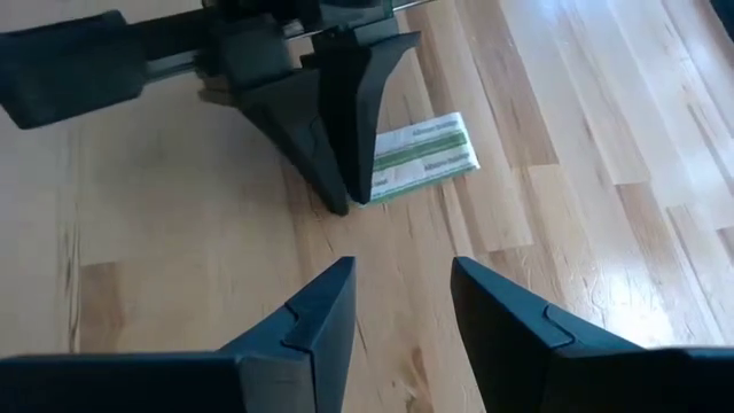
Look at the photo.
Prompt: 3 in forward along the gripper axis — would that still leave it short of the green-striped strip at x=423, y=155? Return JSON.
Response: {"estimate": true}

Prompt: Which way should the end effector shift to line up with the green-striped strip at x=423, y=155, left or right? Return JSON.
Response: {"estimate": "right"}

